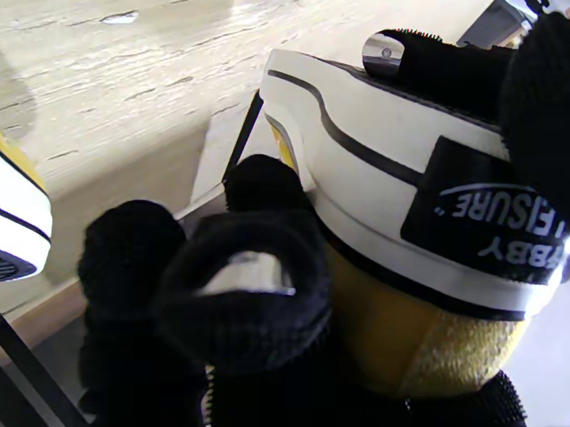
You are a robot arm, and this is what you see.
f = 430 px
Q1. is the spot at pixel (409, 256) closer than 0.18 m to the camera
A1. yes

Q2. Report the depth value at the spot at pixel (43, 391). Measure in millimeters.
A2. 446

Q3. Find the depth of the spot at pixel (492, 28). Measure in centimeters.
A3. 88.4

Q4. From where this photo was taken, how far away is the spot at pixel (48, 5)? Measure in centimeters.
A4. 19.4

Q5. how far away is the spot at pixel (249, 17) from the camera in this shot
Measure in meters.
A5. 0.300

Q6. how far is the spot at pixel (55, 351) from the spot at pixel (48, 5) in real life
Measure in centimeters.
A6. 39.5

